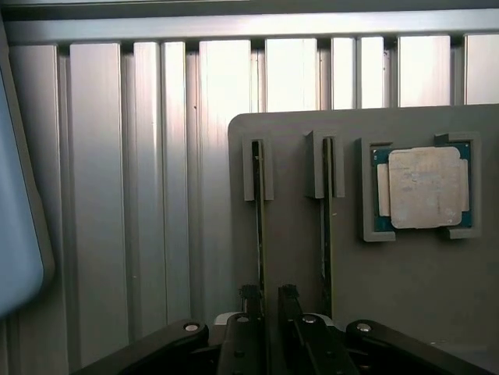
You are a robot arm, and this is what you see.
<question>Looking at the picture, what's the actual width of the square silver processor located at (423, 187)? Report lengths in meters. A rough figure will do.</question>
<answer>Roughly 0.04m.</answer>
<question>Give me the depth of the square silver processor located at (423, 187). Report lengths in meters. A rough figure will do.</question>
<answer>Roughly 0.16m from the viewpoint.</answer>
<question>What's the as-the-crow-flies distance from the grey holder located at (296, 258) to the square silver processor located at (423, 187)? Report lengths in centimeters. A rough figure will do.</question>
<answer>8cm or so.</answer>
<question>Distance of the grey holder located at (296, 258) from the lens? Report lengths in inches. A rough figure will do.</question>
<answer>The grey holder located at (296, 258) sits about 7in away.</answer>
